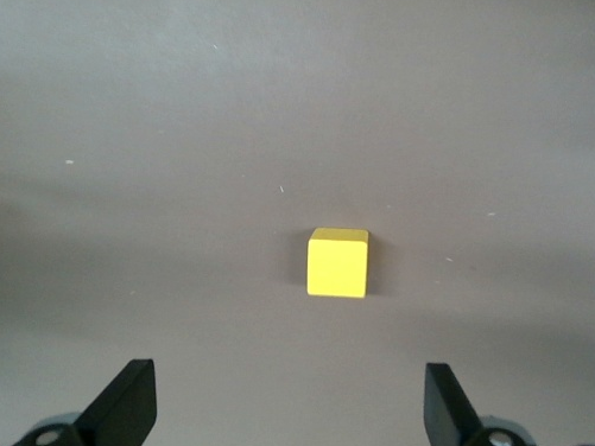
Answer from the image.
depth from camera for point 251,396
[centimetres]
Estimated at 49.1 centimetres.
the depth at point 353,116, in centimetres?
41.2 centimetres.
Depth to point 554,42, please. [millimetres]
That's 365 millimetres.
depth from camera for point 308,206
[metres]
Maybe 0.438 metres.
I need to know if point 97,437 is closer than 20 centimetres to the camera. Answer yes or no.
yes
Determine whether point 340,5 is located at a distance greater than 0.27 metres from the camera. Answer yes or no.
yes
